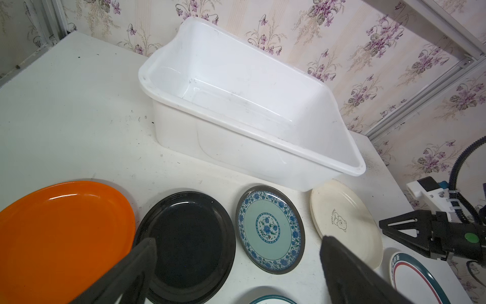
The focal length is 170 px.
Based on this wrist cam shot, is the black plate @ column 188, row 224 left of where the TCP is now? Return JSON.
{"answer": true}
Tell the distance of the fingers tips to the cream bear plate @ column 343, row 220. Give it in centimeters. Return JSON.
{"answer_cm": 44.3}
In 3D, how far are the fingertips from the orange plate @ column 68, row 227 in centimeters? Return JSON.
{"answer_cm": 25.4}
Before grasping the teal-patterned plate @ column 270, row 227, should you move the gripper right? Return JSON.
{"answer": true}
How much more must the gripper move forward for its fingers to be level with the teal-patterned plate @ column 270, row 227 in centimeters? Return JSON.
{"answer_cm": 17.5}
